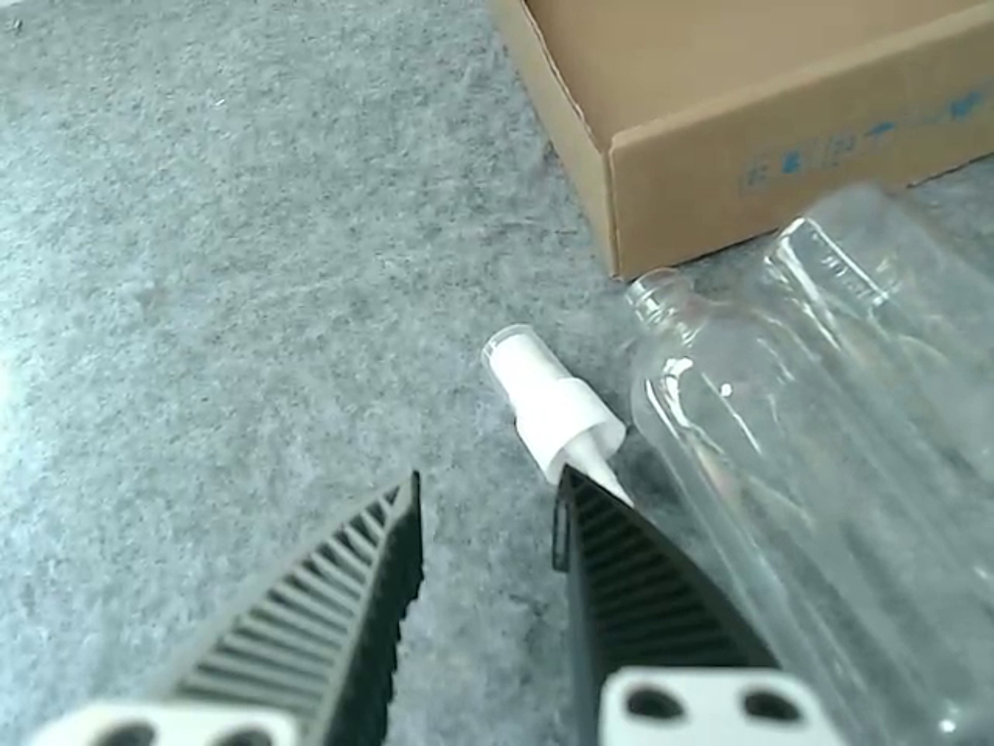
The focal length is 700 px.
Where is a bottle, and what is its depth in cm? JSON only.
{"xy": [854, 578], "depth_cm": 14.6}
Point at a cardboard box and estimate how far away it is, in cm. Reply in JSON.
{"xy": [702, 117], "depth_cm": 15.4}
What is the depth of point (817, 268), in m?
0.179
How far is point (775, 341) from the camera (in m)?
0.177
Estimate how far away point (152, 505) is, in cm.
22.1
